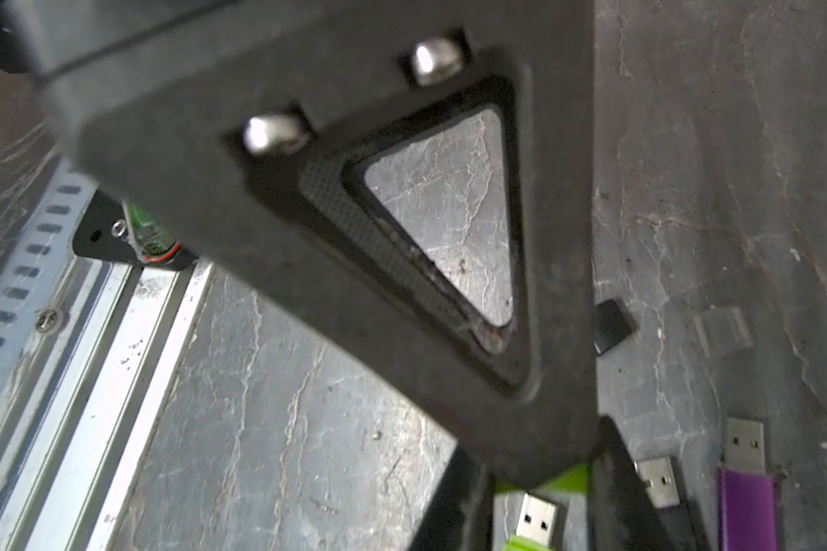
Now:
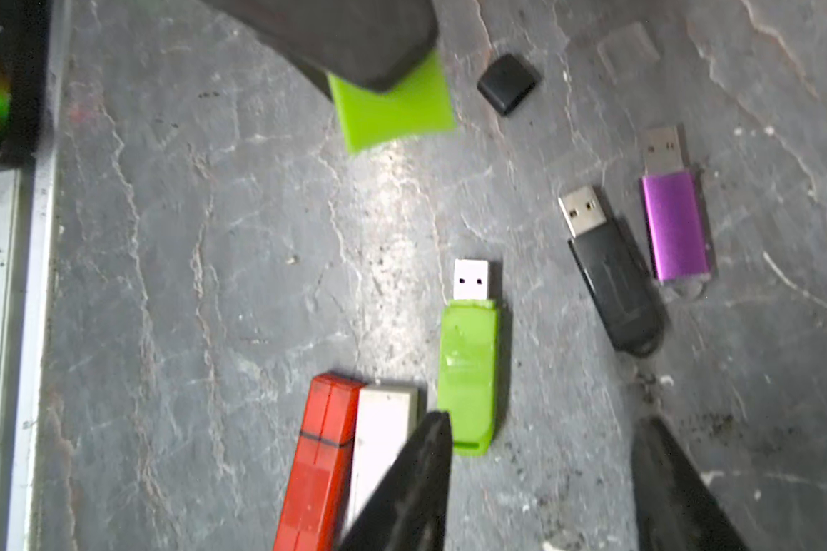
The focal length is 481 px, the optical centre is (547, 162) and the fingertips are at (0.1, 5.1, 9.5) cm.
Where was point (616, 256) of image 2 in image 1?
[685, 549]
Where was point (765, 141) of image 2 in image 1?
out of view
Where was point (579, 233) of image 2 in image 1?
[650, 508]
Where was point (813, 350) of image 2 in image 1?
out of view
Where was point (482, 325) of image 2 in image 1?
out of view
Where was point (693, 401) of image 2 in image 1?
out of view
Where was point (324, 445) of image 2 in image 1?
out of view
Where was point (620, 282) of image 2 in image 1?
out of view
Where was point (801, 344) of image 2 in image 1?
out of view
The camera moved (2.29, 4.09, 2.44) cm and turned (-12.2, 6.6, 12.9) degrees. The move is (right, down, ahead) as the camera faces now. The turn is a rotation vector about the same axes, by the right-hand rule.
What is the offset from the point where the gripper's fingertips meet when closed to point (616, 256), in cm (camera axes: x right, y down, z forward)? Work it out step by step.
Match in image 1: (685, 549)
Lens distortion: small, but non-square pixels can throw off triangulation
Estimated depth: about 15.4 cm
Right of the camera: about 2.2 cm
Down from the camera: about 2.8 cm
From the fingertips = (right, down, depth) - fingertips = (2.2, 2.8, 15.4) - (0.1, 5.1, 9.5) = (2.1, -2.3, 5.9) cm
Between the fingers? no
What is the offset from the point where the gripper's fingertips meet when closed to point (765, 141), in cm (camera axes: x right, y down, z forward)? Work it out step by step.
Match in image 1: out of view, so can't triangulate
Estimated depth: about 16.1 cm
Right of the camera = (x - centre x) * depth / focal length = (765 - 547) * 16.1 / 481 = 7.3 cm
Down from the camera = (y - centre y) * depth / focal length = (141 - 162) * 16.1 / 481 = -0.7 cm
From the fingertips = (right, down, depth) - fingertips = (7.3, -0.7, 16.1) - (0.1, 5.1, 9.5) = (7.2, -5.8, 6.6) cm
Between the fingers? no
